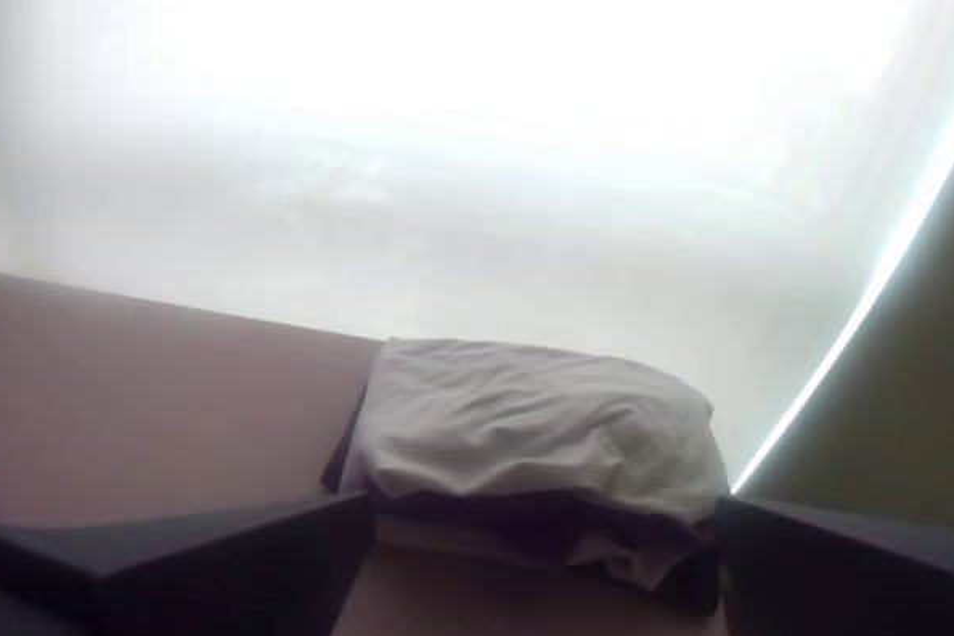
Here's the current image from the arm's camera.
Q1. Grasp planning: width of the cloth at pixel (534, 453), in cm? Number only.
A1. 17.7

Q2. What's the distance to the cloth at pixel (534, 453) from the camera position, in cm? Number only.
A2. 37.9

